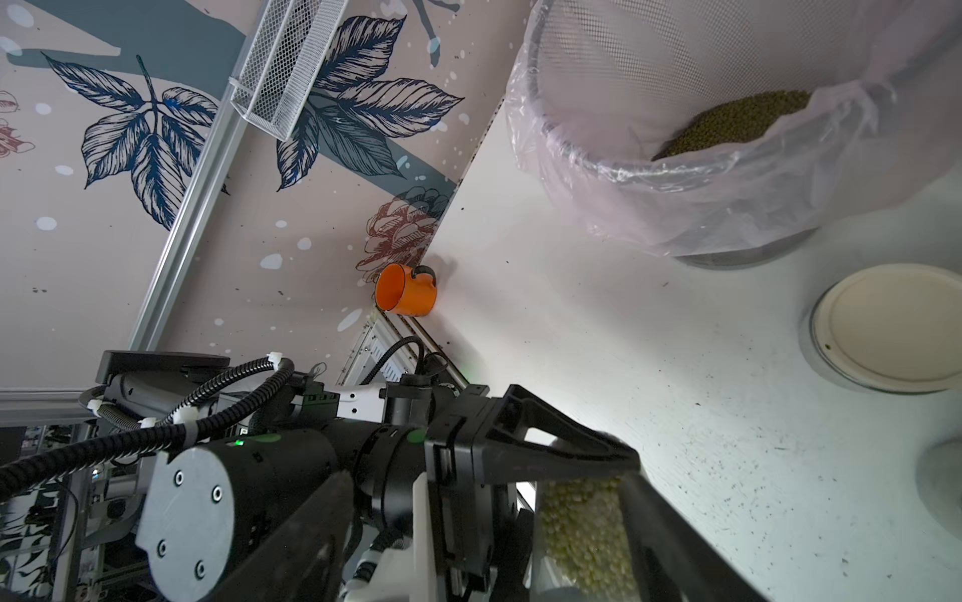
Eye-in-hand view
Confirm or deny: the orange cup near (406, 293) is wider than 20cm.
no
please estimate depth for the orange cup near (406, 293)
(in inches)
It's about 23.6in away.
